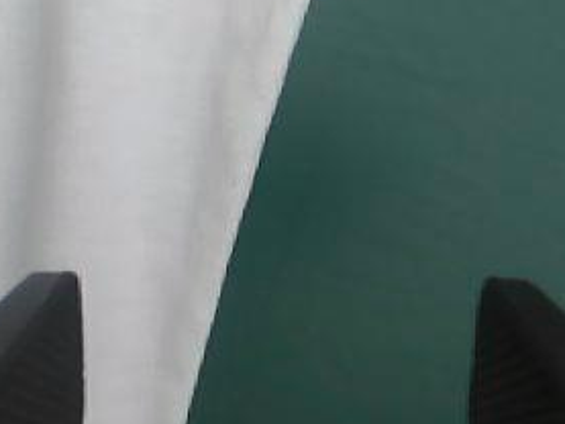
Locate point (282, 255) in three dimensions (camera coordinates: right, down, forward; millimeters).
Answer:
(0, 10, 237)

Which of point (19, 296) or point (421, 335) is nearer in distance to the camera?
point (19, 296)

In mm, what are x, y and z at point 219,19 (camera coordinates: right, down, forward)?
(-14, -42, 217)

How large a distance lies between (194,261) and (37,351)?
0.125 m

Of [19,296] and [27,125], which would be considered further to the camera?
[27,125]

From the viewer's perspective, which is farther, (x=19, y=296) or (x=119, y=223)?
(x=119, y=223)

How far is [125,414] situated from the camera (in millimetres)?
226

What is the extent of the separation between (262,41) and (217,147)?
26mm

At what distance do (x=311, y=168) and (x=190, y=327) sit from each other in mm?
45

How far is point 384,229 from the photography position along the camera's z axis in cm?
23.8

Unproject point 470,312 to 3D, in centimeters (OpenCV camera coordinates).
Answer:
(4.4, 2.3, 24.4)

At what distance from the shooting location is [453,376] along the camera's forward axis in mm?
246

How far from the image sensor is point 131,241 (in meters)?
0.224

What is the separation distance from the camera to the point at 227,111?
22.3 cm

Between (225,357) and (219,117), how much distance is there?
57mm

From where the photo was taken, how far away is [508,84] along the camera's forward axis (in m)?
0.235

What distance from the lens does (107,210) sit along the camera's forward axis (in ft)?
0.734

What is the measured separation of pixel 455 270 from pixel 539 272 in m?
0.020

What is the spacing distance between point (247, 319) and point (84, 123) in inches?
2.33

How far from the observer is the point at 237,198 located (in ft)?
0.752

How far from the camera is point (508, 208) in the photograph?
0.788 feet
